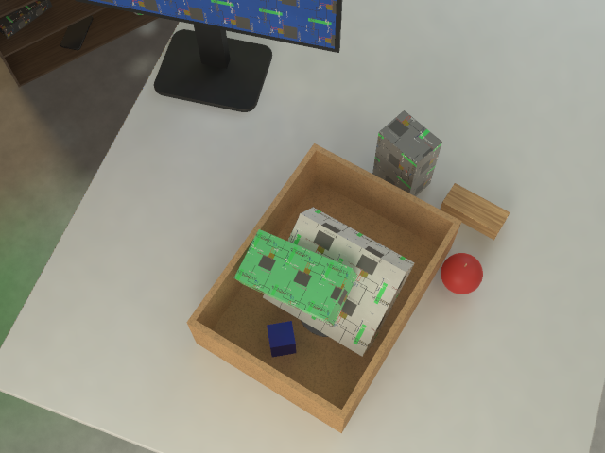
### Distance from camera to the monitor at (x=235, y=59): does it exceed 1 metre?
Yes

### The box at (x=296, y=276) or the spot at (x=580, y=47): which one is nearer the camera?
The box at (x=296, y=276)

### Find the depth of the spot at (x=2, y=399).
2.24 metres

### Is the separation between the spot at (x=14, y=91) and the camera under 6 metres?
Yes

